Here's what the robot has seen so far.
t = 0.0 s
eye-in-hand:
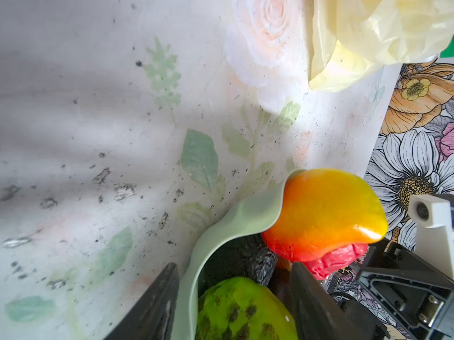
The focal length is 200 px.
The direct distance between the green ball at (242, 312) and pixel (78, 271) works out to 0.096m.
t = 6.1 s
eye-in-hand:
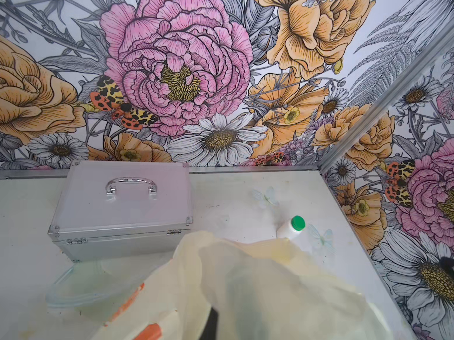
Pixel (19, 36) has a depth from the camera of 0.360m.
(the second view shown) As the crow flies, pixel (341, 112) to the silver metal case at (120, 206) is 0.762m.
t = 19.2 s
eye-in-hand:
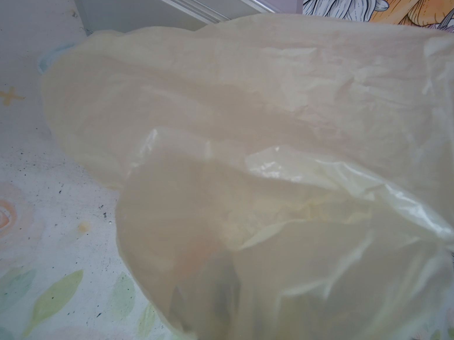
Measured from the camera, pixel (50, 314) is 0.229m away.
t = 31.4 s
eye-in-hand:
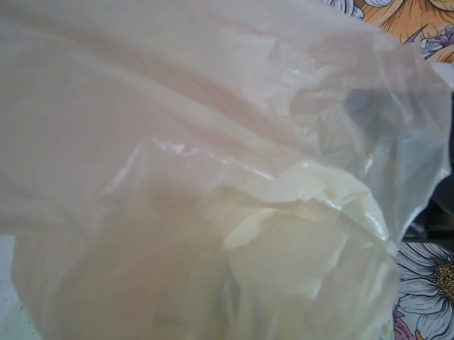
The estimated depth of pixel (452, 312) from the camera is 0.507m.
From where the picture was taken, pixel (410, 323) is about 0.569m away.
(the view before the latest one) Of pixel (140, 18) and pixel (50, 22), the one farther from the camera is pixel (50, 22).
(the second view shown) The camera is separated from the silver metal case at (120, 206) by 0.419m.
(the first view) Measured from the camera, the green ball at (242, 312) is 0.110m away.
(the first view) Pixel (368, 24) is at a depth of 0.135m.
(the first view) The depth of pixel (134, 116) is 0.112m.
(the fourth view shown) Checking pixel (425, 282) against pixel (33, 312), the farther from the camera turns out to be pixel (425, 282).
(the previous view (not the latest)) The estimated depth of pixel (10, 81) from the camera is 0.251m.
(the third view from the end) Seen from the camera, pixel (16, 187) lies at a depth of 0.538m.
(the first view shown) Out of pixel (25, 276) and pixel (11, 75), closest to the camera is pixel (11, 75).
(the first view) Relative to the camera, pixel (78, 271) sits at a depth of 0.119m.
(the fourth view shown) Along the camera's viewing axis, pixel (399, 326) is 0.588m out.
